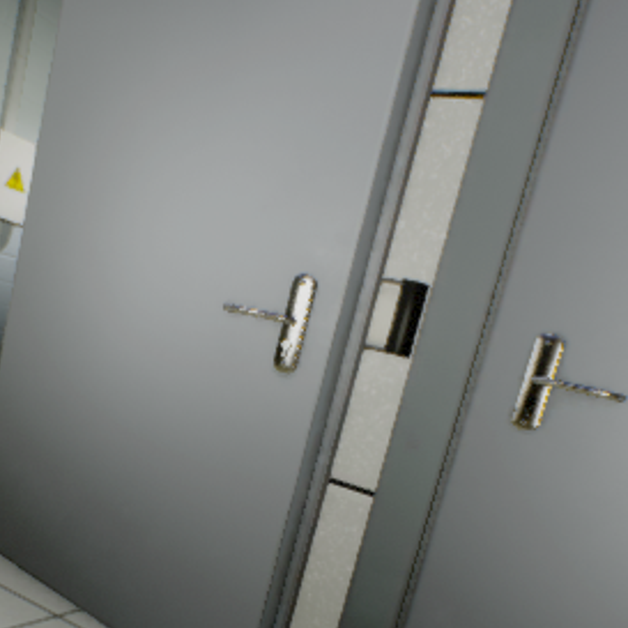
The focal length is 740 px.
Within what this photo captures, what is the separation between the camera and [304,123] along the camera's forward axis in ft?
6.04

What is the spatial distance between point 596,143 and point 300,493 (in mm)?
1013

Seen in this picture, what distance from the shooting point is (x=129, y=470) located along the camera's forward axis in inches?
78.0

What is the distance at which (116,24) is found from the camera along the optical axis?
7.64 ft

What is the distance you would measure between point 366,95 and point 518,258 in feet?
1.67

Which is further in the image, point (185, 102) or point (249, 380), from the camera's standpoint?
point (185, 102)

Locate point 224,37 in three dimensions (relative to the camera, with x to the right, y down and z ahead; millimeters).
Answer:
(-240, -669, 2049)

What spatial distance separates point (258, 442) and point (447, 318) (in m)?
0.56

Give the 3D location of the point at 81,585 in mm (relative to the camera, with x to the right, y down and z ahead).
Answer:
(-690, 797, 2015)

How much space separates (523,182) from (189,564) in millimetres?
1217

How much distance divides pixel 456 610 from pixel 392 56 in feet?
4.15

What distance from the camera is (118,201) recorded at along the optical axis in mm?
2195

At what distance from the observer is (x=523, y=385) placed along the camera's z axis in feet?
5.86

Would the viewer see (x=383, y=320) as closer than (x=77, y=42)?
Yes

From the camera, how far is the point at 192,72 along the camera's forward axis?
2.10 metres

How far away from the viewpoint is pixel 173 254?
202cm

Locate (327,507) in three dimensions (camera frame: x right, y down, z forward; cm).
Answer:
(4, 53, 197)

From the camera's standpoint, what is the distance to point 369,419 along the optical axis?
77.2 inches

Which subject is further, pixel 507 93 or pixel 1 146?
pixel 1 146

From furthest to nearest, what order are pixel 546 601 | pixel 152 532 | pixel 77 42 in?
pixel 77 42
pixel 152 532
pixel 546 601

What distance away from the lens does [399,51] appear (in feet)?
5.67

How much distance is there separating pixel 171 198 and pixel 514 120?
34.0 inches

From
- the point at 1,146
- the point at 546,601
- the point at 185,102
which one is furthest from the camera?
the point at 1,146
